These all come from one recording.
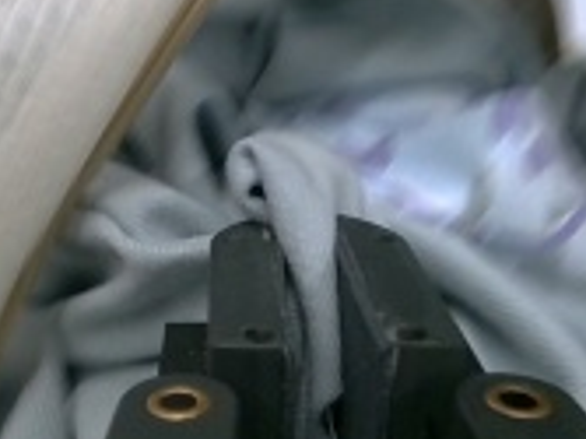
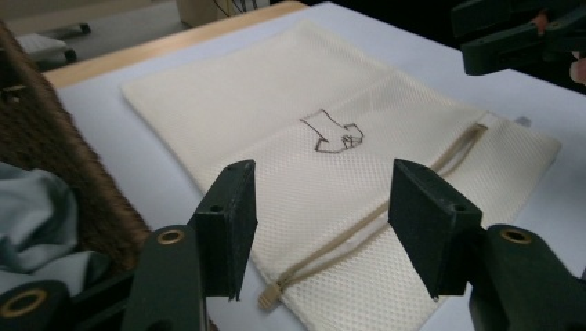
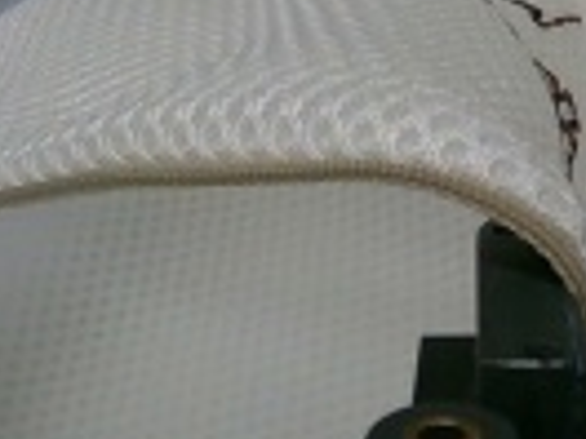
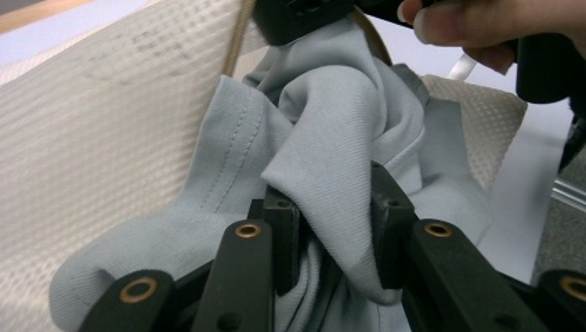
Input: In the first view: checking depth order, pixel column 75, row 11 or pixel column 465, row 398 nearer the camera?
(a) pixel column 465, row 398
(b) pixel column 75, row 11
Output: (a)
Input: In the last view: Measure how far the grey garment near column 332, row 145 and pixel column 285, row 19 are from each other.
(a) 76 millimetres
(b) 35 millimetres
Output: (a)
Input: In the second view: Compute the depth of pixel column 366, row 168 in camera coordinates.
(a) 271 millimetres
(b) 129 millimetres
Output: (a)
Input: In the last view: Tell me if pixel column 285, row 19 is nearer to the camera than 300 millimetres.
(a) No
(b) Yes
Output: (b)
